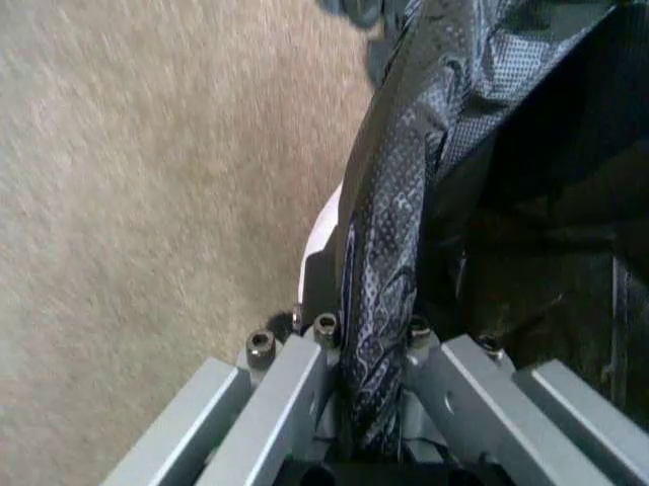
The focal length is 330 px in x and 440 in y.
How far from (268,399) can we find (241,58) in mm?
334

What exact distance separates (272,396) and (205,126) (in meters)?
0.302

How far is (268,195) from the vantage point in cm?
35.5

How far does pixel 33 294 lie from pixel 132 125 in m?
0.135

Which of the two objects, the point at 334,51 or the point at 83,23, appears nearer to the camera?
the point at 83,23

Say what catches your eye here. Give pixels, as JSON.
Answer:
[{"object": "garbage bag", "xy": [380, 272]}]

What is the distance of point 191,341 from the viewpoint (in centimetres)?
31.7

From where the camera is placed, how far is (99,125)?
29.1 cm

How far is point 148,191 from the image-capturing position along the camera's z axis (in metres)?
0.306

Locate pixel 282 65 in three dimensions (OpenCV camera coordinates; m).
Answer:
(-0.044, -0.151, 0.366)

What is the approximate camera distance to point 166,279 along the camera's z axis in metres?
0.310

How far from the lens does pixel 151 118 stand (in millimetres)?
309

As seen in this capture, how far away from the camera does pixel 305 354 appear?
3.27 inches

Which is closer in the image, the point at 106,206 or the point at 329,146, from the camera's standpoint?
the point at 106,206

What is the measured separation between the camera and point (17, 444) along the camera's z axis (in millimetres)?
261

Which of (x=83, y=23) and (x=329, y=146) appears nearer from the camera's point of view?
(x=83, y=23)

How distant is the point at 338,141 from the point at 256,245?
0.137 m

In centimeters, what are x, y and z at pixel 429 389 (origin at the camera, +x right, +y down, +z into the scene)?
(2.9, 2.9, 8.8)
